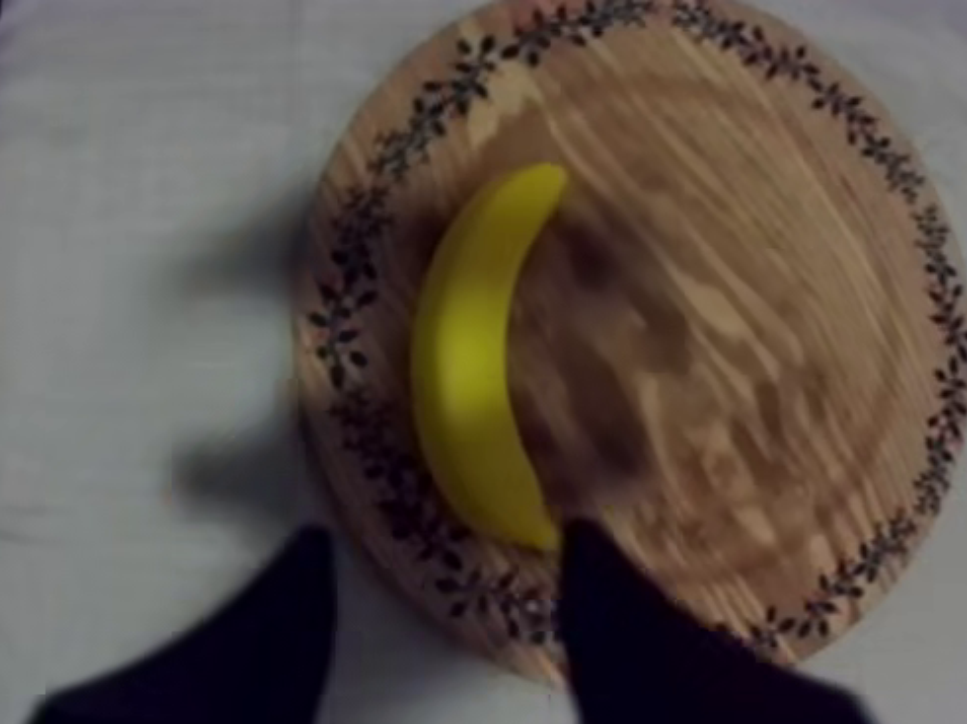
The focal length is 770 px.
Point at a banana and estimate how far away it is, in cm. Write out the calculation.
Location: (474, 375)
Opposite edges: (484, 534), (489, 181)
Size in the image = sqrt((489 - 484)**2 + (534 - 181)**2) = 353 px
Actual size ~ 12.3 cm
Depth = focal length * actual size / size in the image = 770 * 12.3 / 353 = 26.8 cm
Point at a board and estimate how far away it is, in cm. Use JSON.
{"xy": [743, 296], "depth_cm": 29.8}
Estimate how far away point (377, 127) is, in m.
0.274
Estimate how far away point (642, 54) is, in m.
0.295
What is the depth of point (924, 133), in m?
0.318
